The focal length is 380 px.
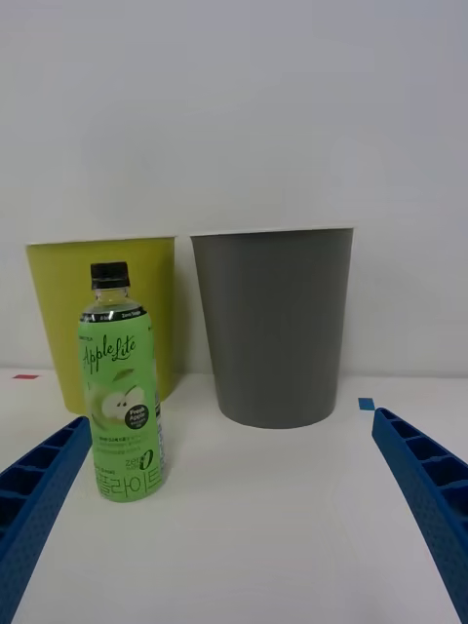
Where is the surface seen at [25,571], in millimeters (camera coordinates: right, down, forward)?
(-54, 67, 98)

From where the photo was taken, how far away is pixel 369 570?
10.05 inches

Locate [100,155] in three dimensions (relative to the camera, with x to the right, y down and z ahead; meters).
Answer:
(-0.206, -0.247, 0.595)

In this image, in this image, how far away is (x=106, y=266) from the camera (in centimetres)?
31.2

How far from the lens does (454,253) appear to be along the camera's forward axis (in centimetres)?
54.5

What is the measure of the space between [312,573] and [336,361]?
0.256m

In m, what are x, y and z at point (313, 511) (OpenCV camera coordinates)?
(0.067, 0.164, 0.313)

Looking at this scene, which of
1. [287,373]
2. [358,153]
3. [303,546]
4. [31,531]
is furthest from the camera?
[358,153]

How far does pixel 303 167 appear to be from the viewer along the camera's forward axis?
0.549m

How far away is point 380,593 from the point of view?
0.788 ft

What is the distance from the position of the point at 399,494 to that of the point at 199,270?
305 millimetres

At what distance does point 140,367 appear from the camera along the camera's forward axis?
31.7 cm

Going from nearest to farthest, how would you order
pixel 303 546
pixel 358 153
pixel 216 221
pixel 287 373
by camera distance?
pixel 303 546
pixel 287 373
pixel 358 153
pixel 216 221

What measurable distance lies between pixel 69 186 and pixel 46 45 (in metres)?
0.204

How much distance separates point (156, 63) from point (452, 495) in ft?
2.060

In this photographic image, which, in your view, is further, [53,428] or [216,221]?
[216,221]

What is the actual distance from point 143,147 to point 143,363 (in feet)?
1.305

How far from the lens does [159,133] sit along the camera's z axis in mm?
571

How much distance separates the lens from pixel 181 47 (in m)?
0.536

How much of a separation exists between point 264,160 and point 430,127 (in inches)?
8.91

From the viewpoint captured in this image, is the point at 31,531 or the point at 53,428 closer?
the point at 31,531

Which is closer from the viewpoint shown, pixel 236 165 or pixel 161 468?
pixel 161 468

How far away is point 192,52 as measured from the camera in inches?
21.08
